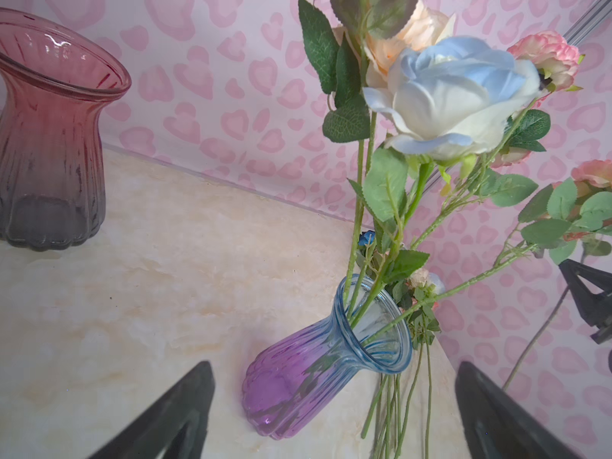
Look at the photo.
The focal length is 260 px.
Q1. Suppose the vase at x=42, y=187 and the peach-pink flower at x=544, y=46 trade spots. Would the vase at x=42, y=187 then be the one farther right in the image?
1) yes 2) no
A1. 1)

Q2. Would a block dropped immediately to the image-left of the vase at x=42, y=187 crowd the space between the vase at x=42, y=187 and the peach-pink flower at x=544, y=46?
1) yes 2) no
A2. 2)

